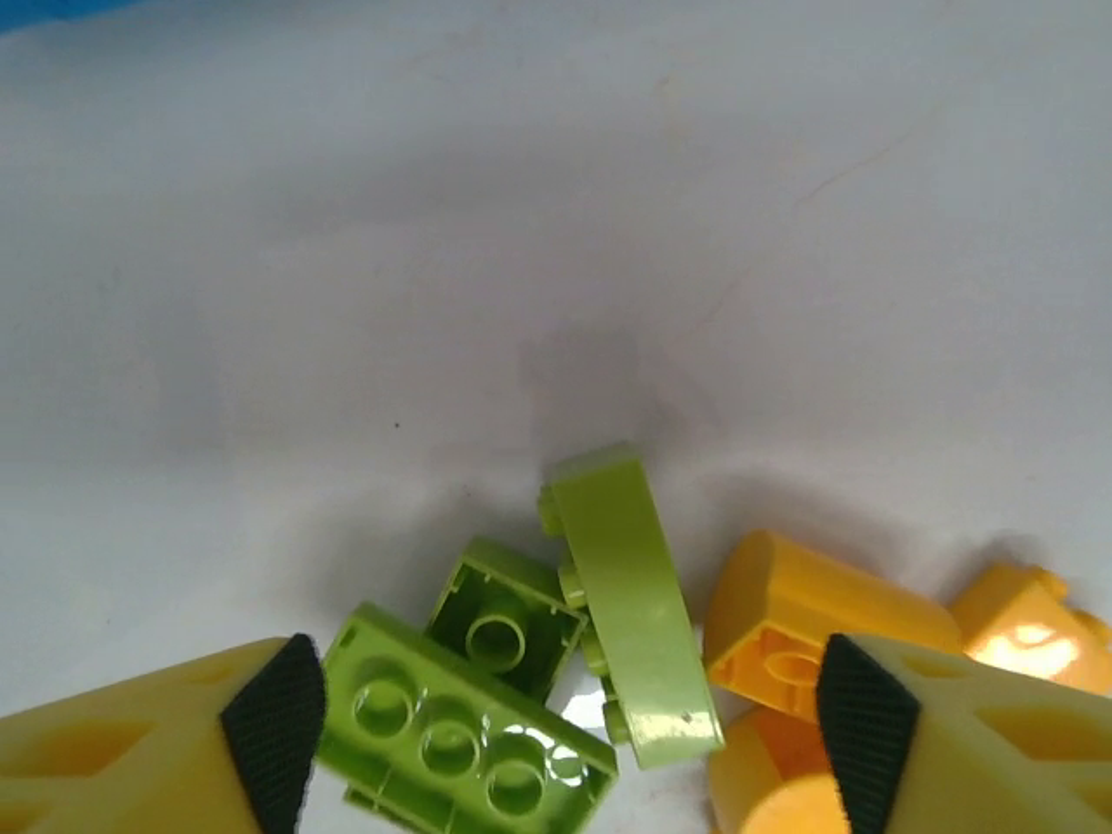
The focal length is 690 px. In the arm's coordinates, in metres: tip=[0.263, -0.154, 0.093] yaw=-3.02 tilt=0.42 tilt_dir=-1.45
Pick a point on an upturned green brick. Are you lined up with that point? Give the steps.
Upturned green brick: pixel (503, 617)
Where the gripper would land: (567, 577)
Offset right in the picture ≈ -0.014 m
Offset up in the picture ≈ -0.010 m
Picture right, in the arm's axes = (cos(yaw), sin(yaw)) = (cos(-3.02), sin(-3.02)) = (-0.993, -0.121)
Picture up, in the arm's axes = (-sin(yaw), cos(yaw)) = (0.121, -0.993)
Move = offset right × picture right + offset up × picture up = -0.014 × (-0.993, -0.121) + (-0.010) × (0.121, -0.993) = (0.013, 0.012) m
Target = tip + move = (0.263, -0.154) + (0.013, 0.012) = (0.276, -0.142) m
Length of the move = √(0.013² + 0.012²) = 0.018 m
Lined up (within 0.02 m)? 0.018 < 0.02, so yes
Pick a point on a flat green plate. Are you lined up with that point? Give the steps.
Flat green plate: pixel (461, 749)
Where the gripper would land: (567, 577)
Offset right in the picture ≈ -0.023 m
Offset up in the picture ≈ -0.035 m
Picture right, in the arm's axes = (cos(yaw), sin(yaw)) = (cos(-3.02), sin(-3.02)) = (-0.993, -0.121)
Picture up, in the arm's axes = (-sin(yaw), cos(yaw)) = (0.121, -0.993)
Move = offset right × picture right + offset up × picture up = -0.023 × (-0.993, -0.121) + (-0.035) × (0.121, -0.993) = (0.019, 0.038) m
Target = tip + move = (0.263, -0.154) + (0.019, 0.038) = (0.282, -0.116) m
Length of the move = √(0.019² + 0.038²) = 0.042 m
Lined up (within 0.02 m)? 0.042 ≥ 0.02, so no
